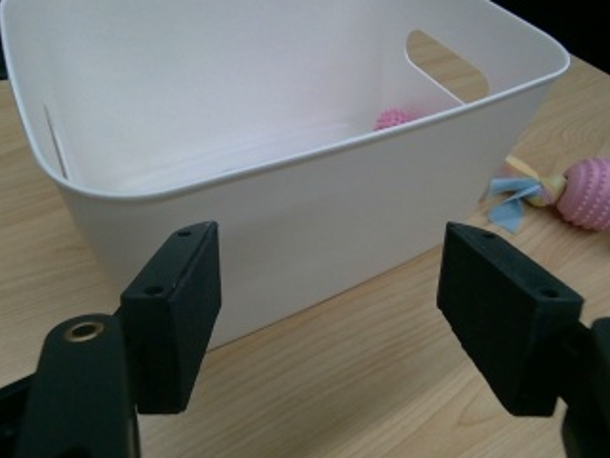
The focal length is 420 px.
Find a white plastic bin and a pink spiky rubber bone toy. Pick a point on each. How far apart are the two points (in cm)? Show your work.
White plastic bin: at (201, 104), depth ≈ 31.4 cm
Pink spiky rubber bone toy: at (599, 195), depth ≈ 30.8 cm
Difference across the image ≈ 30.8 cm
Depth difference = 31.4 - 30.8 = 0.6 cm
Distance = √(difference across the image² + depth difference²) = √(30.8² + 0.6²) = 30.8 cm
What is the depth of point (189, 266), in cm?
8.1
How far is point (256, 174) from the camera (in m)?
0.141
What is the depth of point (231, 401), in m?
0.235
